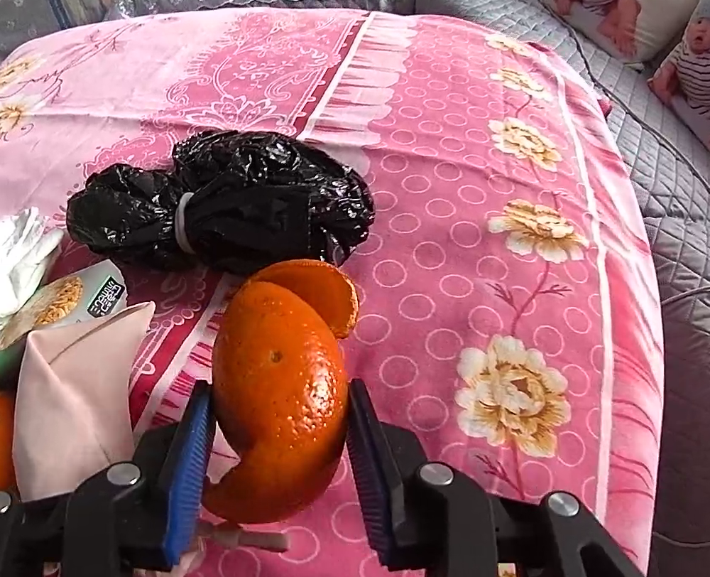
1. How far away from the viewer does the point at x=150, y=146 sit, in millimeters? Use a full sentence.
Looking through the camera, the point at x=150, y=146 is about 256 mm away.
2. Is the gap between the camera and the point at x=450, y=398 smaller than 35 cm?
Yes
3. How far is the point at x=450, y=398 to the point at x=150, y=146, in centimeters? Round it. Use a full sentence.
distance from the point at x=450, y=398 to the point at x=150, y=146 is roughly 24 cm
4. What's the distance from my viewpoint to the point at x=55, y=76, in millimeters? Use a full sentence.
The camera sees the point at x=55, y=76 at a depth of 340 mm.
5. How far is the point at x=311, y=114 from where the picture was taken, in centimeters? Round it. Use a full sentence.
Relative to the camera, the point at x=311, y=114 sits at a depth of 27 cm.
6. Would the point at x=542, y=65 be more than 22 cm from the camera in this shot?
Yes
